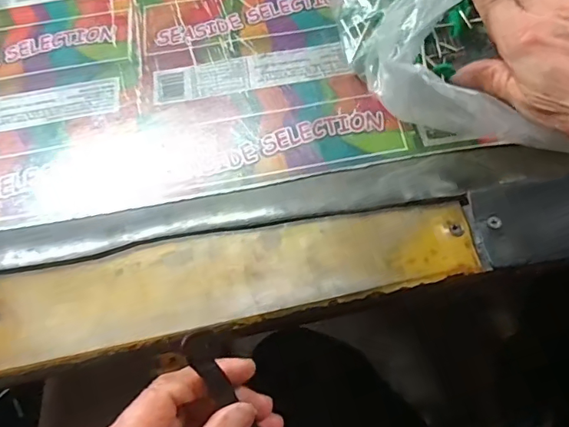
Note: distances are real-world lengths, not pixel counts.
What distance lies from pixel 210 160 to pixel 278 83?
7.2cm

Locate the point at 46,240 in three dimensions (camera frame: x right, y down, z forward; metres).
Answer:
(-0.139, 0.015, 0.312)

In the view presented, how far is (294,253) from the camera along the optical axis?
0.286 m

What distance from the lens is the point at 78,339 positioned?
0.288 m

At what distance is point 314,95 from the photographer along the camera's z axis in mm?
328

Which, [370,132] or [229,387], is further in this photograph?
[370,132]

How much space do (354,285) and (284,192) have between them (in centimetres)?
7.2

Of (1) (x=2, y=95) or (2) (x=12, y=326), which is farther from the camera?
(1) (x=2, y=95)

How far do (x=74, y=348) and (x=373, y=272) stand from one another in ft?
0.555

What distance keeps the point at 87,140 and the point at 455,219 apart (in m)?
0.245

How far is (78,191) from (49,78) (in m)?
0.101

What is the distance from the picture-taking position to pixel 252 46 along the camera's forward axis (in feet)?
1.153

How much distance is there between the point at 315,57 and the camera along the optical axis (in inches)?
13.47

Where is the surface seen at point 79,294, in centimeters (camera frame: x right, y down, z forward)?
(-11.4, 4.5, 29.9)

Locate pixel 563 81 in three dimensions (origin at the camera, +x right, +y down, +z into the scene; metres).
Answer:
(0.147, -0.070, 0.238)

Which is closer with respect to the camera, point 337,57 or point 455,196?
point 455,196

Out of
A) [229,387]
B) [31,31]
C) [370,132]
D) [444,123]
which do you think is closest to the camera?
[229,387]

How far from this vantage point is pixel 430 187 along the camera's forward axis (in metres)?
0.285

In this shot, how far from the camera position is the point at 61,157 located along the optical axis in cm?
34.0

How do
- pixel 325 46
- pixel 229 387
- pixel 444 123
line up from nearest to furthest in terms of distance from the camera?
pixel 229 387
pixel 444 123
pixel 325 46

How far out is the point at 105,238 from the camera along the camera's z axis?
1.003 feet

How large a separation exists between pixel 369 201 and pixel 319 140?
0.056 metres

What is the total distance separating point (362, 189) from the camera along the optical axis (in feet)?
0.949
